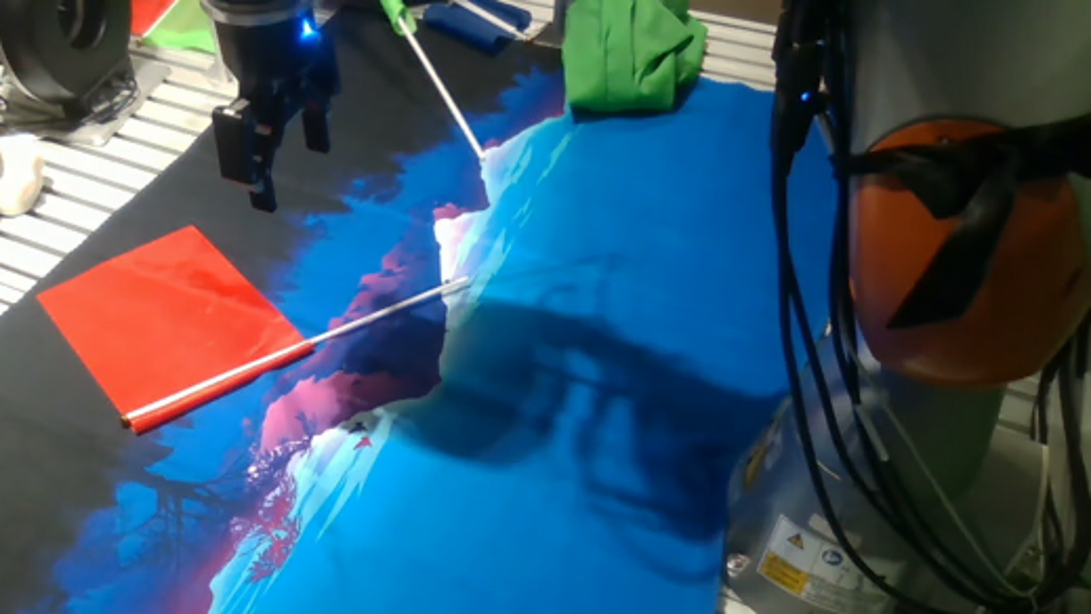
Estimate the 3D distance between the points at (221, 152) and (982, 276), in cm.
51.5
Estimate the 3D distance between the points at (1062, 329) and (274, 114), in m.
0.537
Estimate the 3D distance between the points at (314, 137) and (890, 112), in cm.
49.4
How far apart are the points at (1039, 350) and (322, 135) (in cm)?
56.6
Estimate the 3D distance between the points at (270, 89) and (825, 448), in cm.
48.2
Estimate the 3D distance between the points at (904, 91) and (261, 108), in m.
0.446
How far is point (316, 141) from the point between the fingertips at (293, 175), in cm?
4.2
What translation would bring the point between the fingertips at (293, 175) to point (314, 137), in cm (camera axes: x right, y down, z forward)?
1.6, -3.7, 1.7
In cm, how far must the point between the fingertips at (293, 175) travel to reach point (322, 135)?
4.5
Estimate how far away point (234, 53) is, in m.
0.707
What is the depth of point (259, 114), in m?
0.736
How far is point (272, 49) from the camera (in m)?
0.698
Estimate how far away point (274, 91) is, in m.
0.740
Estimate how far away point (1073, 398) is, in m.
0.499
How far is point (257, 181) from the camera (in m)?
0.765
